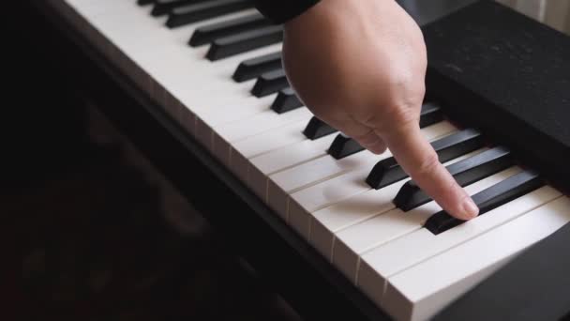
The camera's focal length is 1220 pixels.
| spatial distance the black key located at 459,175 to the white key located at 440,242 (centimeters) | 6.7 |
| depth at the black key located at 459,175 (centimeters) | 77.1 |
